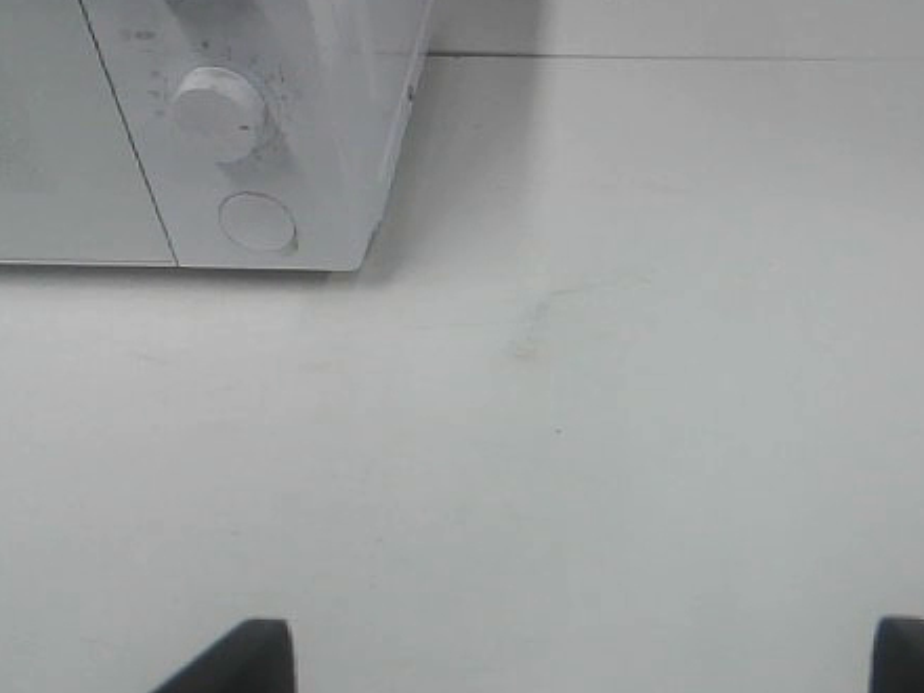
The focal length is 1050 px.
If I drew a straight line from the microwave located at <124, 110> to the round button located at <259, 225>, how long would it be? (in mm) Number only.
76
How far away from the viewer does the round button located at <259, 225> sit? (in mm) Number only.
508
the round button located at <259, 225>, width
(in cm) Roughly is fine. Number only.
4
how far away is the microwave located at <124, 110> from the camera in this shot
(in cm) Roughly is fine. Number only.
46
